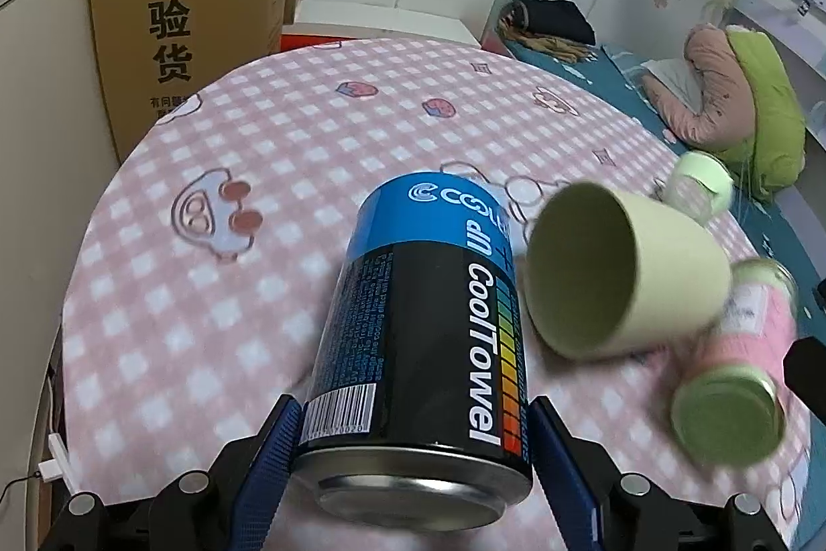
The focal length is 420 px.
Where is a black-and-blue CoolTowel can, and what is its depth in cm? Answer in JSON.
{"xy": [416, 405], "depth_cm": 8.9}
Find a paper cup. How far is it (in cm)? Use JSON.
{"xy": [620, 274], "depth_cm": 18.3}
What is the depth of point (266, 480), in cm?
8.3
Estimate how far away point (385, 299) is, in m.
0.110
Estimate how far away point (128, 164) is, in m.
0.206
